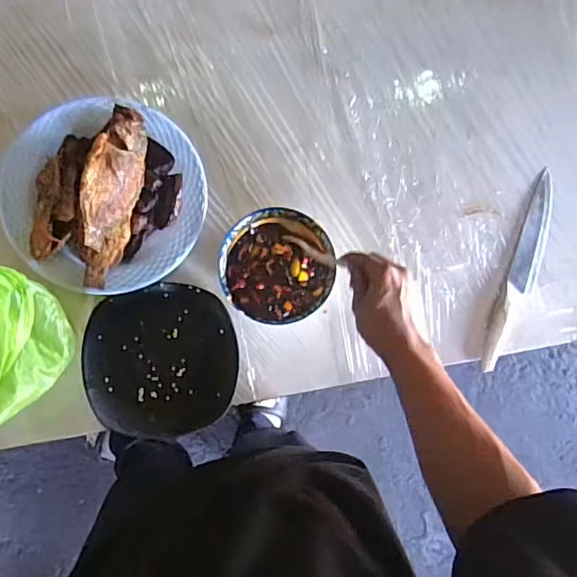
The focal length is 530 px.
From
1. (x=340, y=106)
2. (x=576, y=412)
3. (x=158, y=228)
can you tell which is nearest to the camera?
(x=158, y=228)

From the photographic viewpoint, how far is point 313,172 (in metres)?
0.75

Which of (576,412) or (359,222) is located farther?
(576,412)

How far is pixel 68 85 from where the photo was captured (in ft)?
2.36

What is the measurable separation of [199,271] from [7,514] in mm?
1043

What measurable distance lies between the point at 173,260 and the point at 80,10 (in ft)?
1.19

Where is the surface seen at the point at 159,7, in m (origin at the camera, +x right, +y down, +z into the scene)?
(-0.177, -0.387, 0.729)

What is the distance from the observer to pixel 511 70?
30.89 inches

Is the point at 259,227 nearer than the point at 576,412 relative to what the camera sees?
Yes

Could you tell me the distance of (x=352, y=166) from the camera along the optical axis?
75.1cm

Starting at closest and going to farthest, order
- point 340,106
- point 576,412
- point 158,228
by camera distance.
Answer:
point 158,228, point 340,106, point 576,412

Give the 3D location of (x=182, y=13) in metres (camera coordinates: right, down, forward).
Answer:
(-0.147, -0.379, 0.731)

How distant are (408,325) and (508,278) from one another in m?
0.27

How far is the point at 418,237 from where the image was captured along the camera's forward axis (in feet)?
2.45

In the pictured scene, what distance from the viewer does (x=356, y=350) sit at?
0.72m

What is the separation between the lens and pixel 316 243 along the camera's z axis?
69.2 cm

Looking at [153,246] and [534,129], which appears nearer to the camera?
[153,246]

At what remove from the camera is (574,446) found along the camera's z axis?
1.47 metres

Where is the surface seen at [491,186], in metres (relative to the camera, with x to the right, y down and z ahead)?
(0.295, -0.148, 0.770)

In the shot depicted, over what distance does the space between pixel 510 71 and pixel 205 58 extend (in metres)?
0.45

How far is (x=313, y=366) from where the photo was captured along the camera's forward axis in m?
0.68

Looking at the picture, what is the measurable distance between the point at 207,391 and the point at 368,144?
1.344ft

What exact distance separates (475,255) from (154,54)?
0.53m
